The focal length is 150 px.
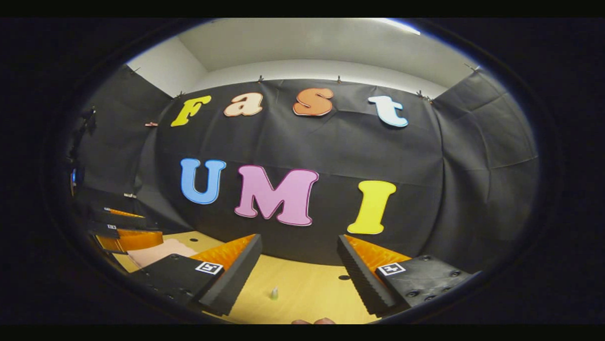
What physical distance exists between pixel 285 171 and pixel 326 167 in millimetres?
179

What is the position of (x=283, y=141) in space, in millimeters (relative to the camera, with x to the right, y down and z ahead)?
(-88, -153, 686)

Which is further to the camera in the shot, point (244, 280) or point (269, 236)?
point (269, 236)

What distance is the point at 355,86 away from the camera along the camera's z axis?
677mm

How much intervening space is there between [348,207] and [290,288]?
489mm

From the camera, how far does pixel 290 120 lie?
0.70m

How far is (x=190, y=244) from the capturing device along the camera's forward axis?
587 mm

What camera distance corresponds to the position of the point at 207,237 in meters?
0.73

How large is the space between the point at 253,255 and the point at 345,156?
1.943ft

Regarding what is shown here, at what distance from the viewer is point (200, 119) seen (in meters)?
0.69

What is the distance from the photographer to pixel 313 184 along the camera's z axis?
637 millimetres

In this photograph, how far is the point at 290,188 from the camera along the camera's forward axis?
0.65 metres

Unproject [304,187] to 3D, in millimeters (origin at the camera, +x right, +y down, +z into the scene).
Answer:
(10, 79, 640)

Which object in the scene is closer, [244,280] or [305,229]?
[244,280]

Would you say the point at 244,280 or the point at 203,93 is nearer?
the point at 244,280

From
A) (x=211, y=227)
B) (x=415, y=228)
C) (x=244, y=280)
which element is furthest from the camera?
(x=211, y=227)

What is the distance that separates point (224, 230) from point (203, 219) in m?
0.17

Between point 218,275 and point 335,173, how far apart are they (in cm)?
60.6

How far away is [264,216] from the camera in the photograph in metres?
0.66

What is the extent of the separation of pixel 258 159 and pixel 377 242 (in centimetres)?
71.8

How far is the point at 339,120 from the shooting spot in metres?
0.66

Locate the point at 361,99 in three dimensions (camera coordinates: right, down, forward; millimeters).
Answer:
(306, -430, 657)

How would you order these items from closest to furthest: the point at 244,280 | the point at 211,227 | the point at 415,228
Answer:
the point at 244,280 → the point at 415,228 → the point at 211,227
